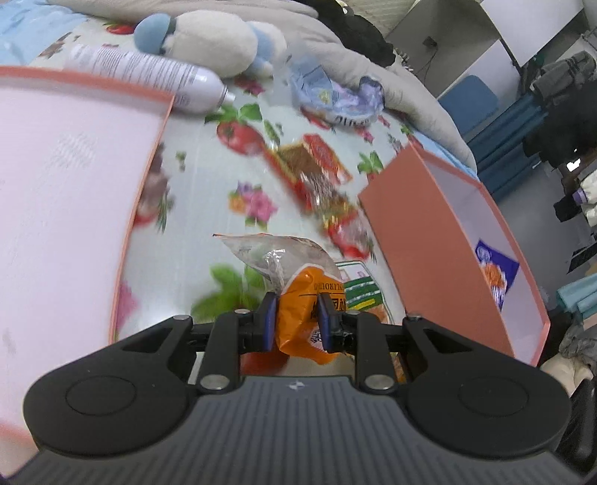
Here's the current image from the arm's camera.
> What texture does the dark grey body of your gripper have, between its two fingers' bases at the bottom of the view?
Fine parallel ridges
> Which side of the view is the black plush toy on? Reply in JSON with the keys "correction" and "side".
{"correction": "the plush toy is white and blue, not black", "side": "left of centre, at the top"}
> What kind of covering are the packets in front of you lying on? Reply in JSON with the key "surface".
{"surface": "a shiny white tablecloth printed with fruit, flowers and leaves"}
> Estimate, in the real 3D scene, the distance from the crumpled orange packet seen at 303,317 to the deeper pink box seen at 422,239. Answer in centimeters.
24.0 centimetres
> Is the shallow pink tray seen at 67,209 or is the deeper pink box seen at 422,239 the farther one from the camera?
the deeper pink box
